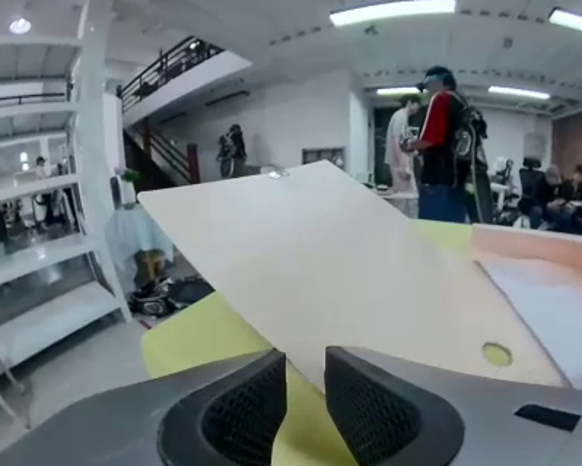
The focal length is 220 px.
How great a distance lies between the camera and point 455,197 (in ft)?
4.045

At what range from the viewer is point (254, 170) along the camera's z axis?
4.907 meters

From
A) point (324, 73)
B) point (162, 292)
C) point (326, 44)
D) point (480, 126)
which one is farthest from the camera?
point (324, 73)

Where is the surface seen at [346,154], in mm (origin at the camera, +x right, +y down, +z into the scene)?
(1064, -1546, 4102)

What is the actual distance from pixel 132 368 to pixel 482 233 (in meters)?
1.595

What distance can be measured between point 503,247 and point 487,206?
1306 millimetres

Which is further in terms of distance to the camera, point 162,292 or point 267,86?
point 267,86

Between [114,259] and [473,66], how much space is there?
5973 mm

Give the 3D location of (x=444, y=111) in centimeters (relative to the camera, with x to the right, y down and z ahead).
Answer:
(95.6, -78.6, 112.7)

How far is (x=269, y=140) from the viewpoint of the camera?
188.18 inches

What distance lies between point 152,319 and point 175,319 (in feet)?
4.991

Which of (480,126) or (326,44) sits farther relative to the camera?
(326,44)

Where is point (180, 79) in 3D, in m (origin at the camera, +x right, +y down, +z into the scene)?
(-2.496, -3.422, 4.157)

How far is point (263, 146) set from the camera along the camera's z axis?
487.4 cm

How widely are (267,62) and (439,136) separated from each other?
3.359 m

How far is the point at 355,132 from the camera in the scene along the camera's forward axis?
4.218 m

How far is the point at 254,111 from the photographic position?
4.718m

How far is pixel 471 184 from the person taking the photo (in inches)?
43.85

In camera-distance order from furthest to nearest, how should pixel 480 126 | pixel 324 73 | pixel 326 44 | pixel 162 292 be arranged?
pixel 324 73 → pixel 326 44 → pixel 162 292 → pixel 480 126

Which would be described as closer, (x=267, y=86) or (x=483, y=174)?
(x=483, y=174)

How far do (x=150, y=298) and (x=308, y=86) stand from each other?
456.7cm

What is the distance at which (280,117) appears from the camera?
4510 mm

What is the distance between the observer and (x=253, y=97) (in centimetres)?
462.3
